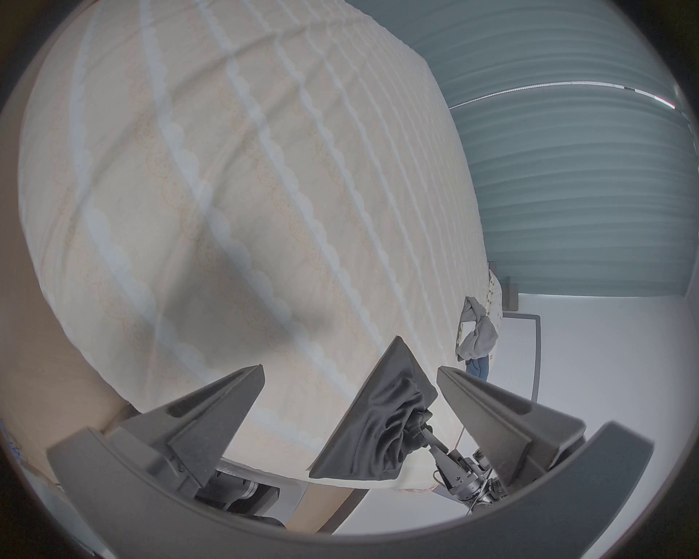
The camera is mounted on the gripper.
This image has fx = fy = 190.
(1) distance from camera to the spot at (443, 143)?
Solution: Roughly 52.3 centimetres.
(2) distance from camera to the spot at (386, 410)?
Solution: Roughly 22.2 centimetres.
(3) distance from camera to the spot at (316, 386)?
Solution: Roughly 17.9 centimetres.
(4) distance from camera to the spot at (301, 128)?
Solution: Roughly 16.1 centimetres.
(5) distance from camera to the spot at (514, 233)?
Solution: Roughly 119.6 centimetres.
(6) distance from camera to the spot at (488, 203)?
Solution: Roughly 118.0 centimetres.
